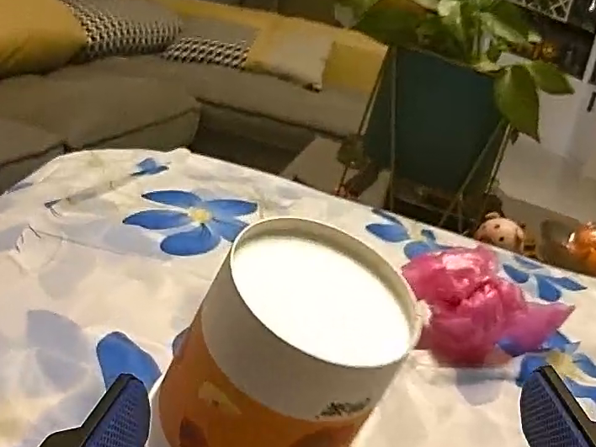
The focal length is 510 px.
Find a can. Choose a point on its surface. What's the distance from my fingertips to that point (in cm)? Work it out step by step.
Where the fingertips would meet: at (336, 378), depth ≈ 13.1 cm
Can: at (284, 370), depth ≈ 11.4 cm
Forward = object depth − fingertip depth = 11.4 − 13.1 = -1.7 cm
Right of the fingertips ≈ -1.2 cm
Down from the fingertips ≈ -0.6 cm
Distance = √(forward² + right² + down²) = √((-1.7)² + (-1.2)² + (-0.6)²) = 2.2 cm
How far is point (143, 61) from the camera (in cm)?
174.6
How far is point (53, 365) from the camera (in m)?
0.165
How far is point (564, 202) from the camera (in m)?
3.027
